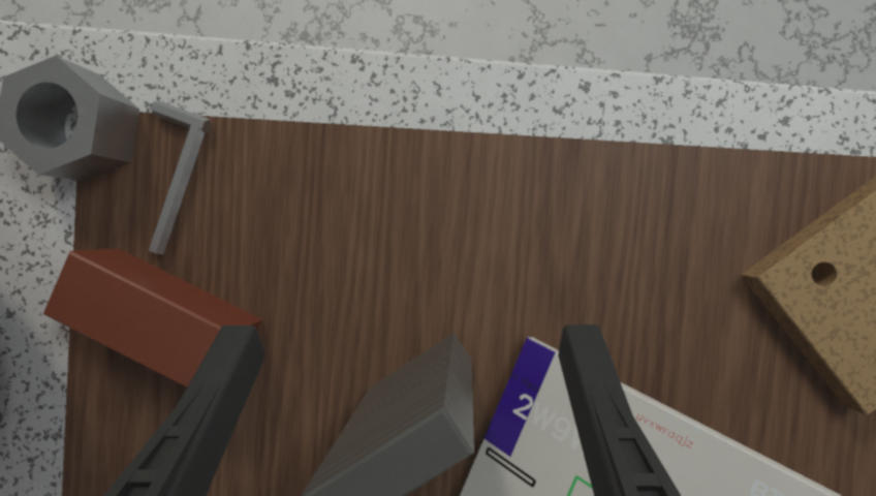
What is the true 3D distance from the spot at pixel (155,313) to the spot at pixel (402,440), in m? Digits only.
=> 0.112
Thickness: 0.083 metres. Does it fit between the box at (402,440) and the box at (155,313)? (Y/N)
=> N.
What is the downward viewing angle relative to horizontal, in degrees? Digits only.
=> 86
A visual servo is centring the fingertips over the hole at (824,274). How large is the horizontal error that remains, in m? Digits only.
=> 0.141
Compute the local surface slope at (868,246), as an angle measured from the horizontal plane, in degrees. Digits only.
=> 0
